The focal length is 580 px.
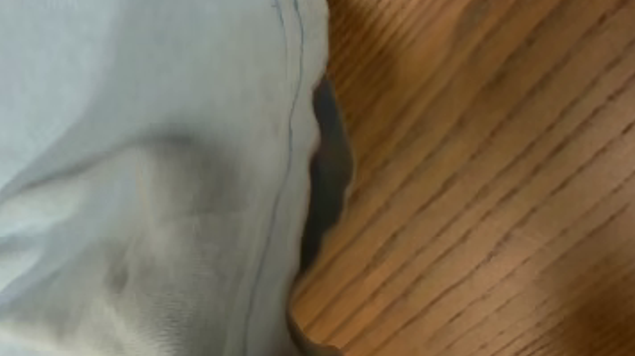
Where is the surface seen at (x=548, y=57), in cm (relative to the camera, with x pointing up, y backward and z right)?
(3.7, -19.0, 7.0)

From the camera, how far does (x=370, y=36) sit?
196 mm

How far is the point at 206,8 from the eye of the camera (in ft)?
0.66

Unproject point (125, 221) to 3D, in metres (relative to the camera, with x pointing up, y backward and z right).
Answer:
(-0.018, -0.237, -0.081)

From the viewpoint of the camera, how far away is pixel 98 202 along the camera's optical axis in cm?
23.6

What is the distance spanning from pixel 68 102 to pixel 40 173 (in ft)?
0.12

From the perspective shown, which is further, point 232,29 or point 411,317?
point 411,317

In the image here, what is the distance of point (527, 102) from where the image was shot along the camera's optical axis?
196 millimetres

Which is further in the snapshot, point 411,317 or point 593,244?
point 411,317

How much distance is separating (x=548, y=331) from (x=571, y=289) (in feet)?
0.07

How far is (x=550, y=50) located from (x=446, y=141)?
4.1 cm

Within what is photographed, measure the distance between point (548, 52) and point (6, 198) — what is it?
22.1 cm

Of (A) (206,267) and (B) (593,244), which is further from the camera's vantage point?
(A) (206,267)

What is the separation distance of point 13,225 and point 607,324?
247 mm

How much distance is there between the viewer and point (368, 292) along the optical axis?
233 mm

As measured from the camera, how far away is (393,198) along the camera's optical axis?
216 mm

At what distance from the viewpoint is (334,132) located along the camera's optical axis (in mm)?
209

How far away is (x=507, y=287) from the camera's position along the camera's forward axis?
0.22m

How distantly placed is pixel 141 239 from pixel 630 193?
0.593ft

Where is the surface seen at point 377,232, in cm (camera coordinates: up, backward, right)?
(-2.1, -22.3, 2.2)

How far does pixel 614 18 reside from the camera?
184mm
